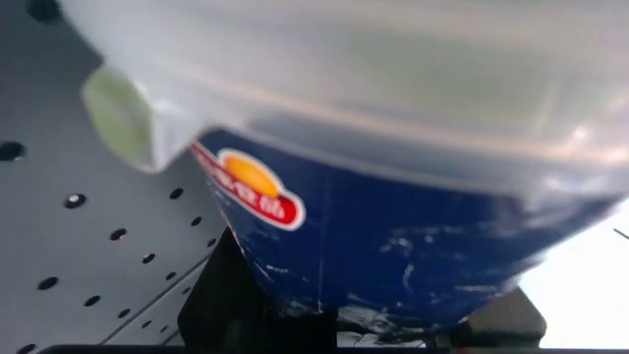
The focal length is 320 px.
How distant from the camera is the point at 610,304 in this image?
0.680 feet

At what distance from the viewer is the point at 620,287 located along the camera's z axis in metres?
0.213

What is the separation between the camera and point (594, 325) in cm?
19.9

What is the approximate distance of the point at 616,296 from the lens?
210 mm
